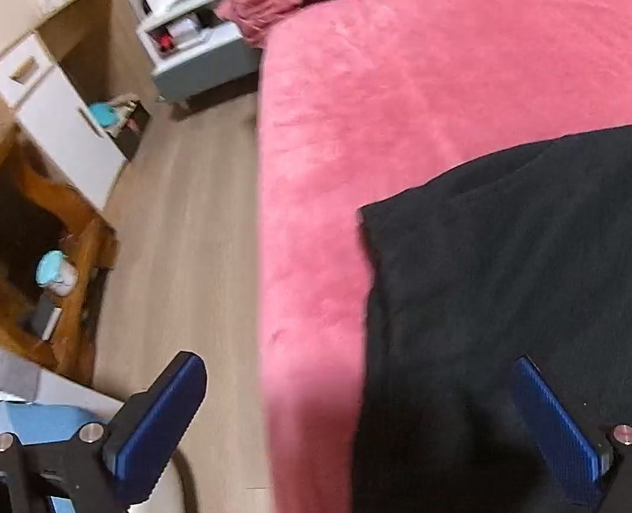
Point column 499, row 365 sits sixteen centimetres from the camera.
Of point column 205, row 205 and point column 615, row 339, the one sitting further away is point column 205, row 205.
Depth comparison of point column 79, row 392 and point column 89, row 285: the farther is point column 89, row 285.
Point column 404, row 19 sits forty-three centimetres from the camera.
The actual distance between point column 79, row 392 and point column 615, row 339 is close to seventy-three centimetres.
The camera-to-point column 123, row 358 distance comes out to eighty-seven centimetres.
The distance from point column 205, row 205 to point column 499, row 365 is one hundred four centimetres.
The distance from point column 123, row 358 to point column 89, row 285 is thirty-six centimetres.
